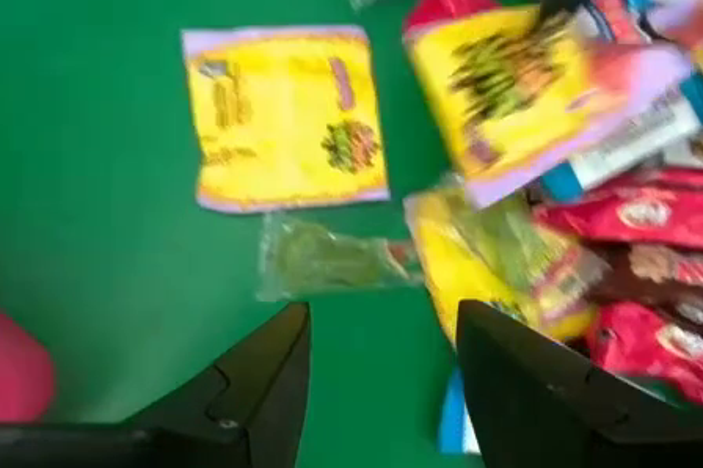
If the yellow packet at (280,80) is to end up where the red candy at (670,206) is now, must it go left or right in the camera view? Right
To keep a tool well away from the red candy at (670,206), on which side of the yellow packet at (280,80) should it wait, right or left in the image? Left
